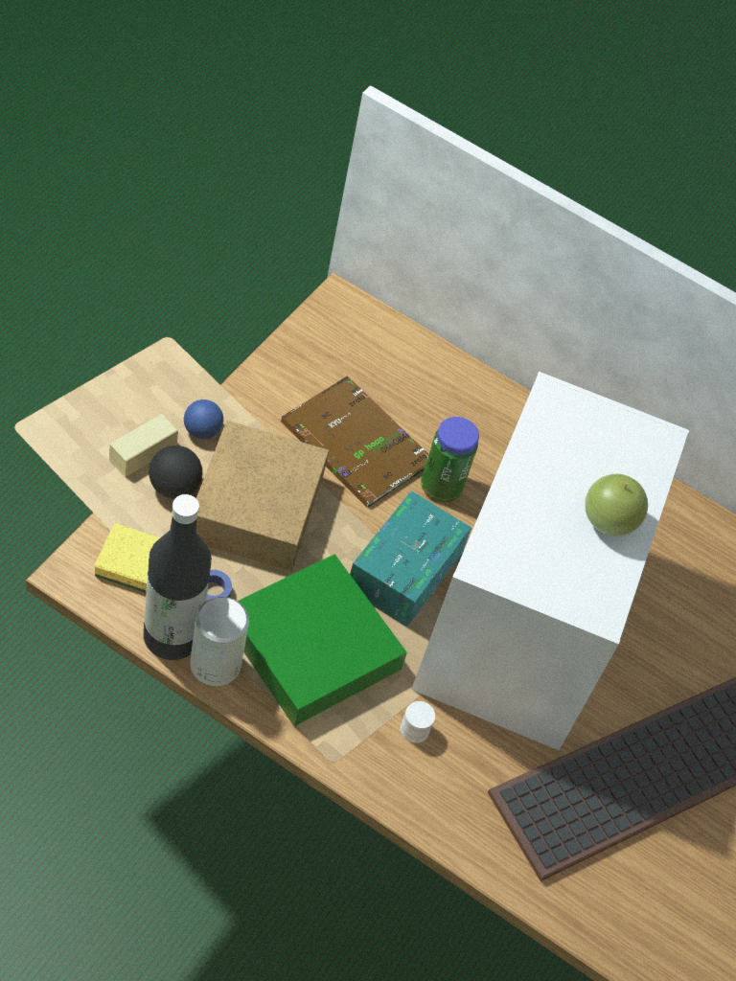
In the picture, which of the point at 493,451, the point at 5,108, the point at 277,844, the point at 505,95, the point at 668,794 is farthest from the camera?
the point at 505,95

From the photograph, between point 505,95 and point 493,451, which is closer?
point 493,451

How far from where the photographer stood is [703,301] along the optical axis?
6.981 ft

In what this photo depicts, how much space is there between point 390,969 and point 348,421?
1.08 m

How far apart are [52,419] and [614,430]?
31.27 inches

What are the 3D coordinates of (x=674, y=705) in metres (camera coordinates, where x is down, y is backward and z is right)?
(0.287, -2.136, 0.409)

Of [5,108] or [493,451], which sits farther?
[5,108]

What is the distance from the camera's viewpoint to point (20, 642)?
10.167 feet

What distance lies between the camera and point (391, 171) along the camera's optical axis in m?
2.30

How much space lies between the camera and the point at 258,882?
289.4cm

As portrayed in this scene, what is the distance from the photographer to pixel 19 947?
276.2 cm

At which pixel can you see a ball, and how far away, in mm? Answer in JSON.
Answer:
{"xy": [203, 419], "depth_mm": 2242}

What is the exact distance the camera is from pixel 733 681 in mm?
2171

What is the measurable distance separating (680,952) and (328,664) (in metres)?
0.56

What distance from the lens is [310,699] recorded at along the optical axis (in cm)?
201.9

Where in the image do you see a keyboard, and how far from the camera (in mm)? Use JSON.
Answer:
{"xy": [623, 782], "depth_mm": 2057}

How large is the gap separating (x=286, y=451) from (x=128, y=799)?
1.02 meters

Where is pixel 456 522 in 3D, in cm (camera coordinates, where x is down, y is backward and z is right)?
(4.4, -218.7, 12.1)

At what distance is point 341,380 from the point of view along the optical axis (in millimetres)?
2370
